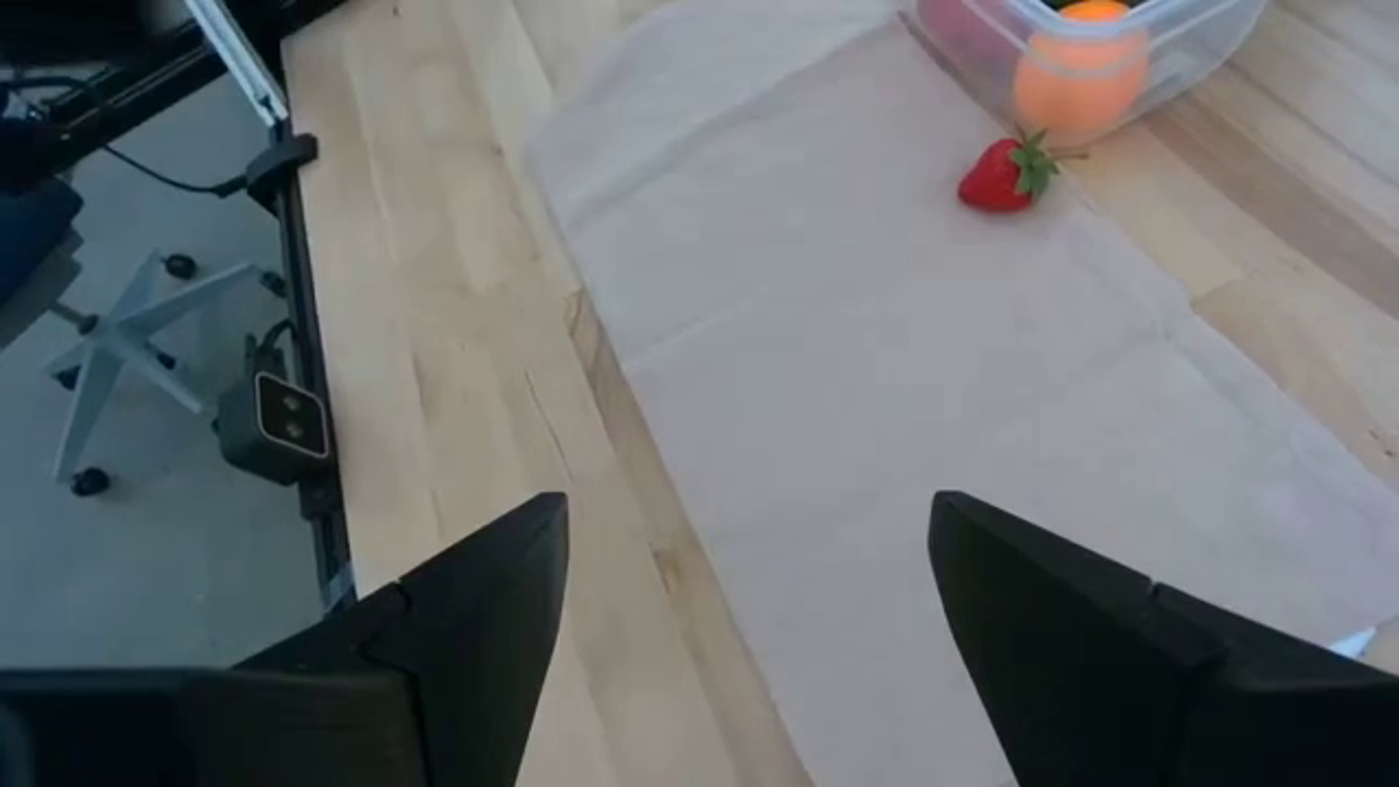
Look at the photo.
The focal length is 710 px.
1. check: width of the red toy strawberry near (1002, 186) < 2cm?
No
